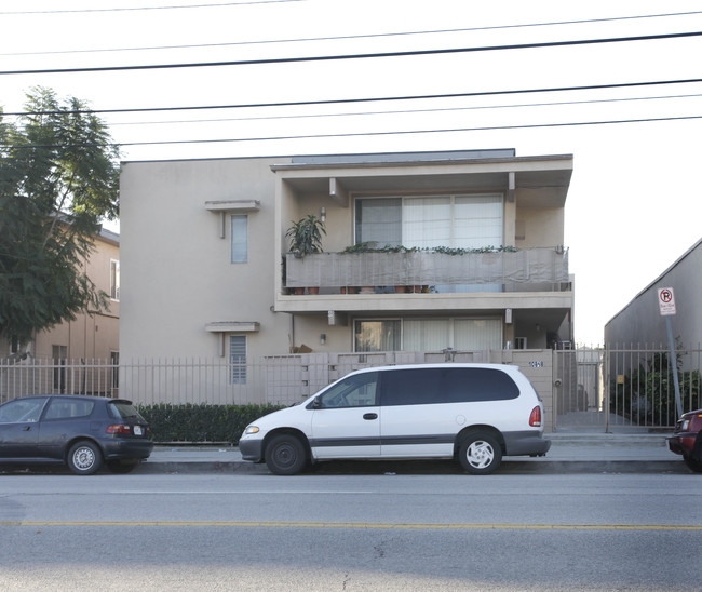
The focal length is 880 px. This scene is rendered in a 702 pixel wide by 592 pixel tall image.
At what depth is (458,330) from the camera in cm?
2228

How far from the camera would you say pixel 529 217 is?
2427 cm

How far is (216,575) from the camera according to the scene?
6945 mm

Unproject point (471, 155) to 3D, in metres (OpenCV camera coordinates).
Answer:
(3.06, -3.59, 22.41)

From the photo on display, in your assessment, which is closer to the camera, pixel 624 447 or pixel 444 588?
pixel 444 588

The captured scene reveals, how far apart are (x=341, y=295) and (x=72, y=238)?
886cm

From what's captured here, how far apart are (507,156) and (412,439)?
10.3 meters

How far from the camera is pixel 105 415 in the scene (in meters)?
15.6

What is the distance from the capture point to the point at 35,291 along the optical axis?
2345 centimetres

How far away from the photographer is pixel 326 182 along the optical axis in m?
21.8

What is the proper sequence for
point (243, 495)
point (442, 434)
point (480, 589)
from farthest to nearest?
1. point (442, 434)
2. point (243, 495)
3. point (480, 589)

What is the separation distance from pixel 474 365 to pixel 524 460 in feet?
7.62

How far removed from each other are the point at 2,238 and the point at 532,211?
14.2m

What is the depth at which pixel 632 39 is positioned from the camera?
13.8m

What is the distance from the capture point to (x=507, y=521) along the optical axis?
9.00m

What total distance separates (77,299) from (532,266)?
13.0 meters

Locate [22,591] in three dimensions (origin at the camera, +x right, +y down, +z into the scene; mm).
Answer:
(-2464, 2213, 6598)

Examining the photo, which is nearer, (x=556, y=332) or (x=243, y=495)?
(x=243, y=495)

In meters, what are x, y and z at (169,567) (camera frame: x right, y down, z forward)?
(-1.49, 2.23, 7.21)

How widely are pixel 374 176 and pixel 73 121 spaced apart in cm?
883

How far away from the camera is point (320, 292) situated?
72.0 ft

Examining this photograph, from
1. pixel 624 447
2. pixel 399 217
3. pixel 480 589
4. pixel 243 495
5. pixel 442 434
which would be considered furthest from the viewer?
pixel 399 217

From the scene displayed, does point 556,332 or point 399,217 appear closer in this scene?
point 399,217
